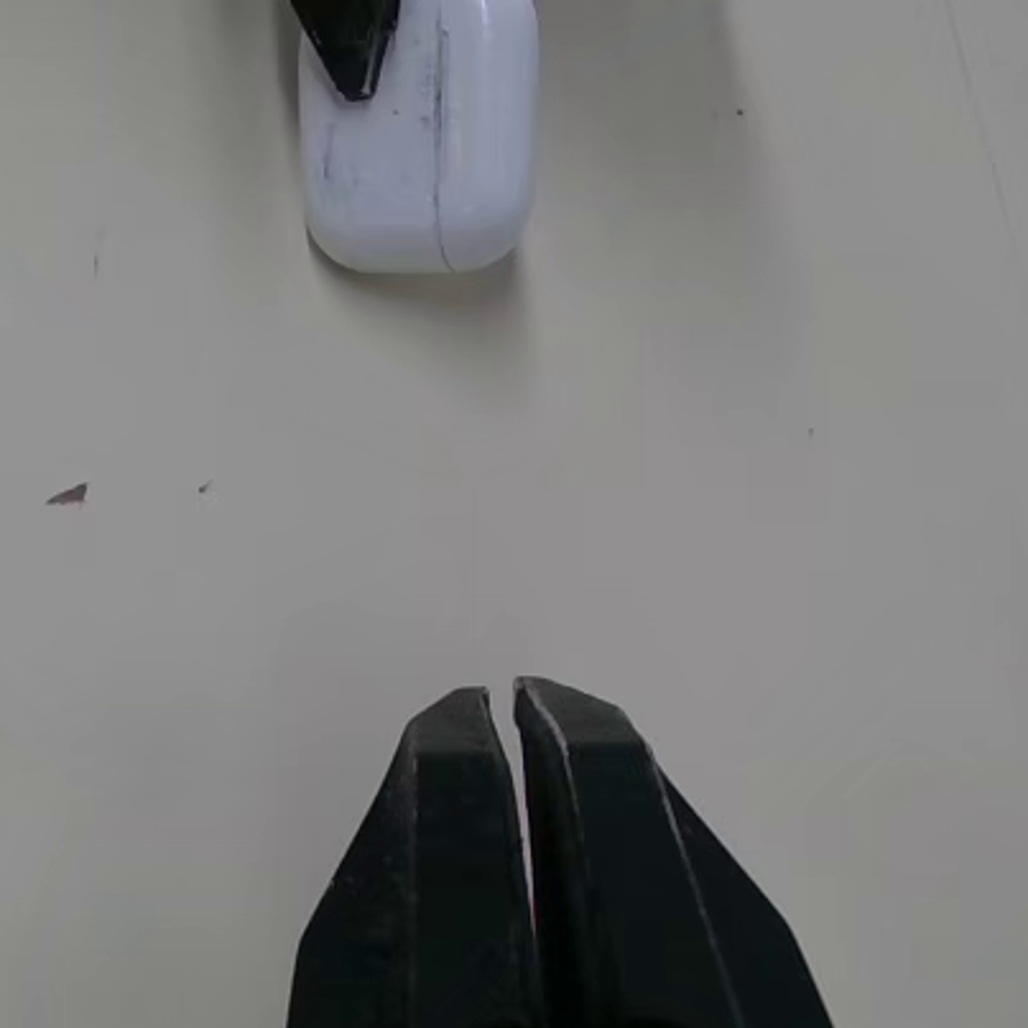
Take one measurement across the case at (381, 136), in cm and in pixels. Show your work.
Actual size ~ 4.2 cm
Opposite edges: (299, 136), (534, 136)
Size in pixels = 534 - 299 = 235 px
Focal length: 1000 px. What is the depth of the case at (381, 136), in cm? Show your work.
Depth = focal length * actual size / size in pixels = 1000 * 4.2 / 235 = 17.9 cm
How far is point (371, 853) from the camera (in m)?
0.07
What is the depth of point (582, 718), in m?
0.08
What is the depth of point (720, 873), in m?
0.07
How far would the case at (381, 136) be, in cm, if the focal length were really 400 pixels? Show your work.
Depth = focal length * actual size / size in pixels = 400 * 4.2 / 235 = 7.1 cm
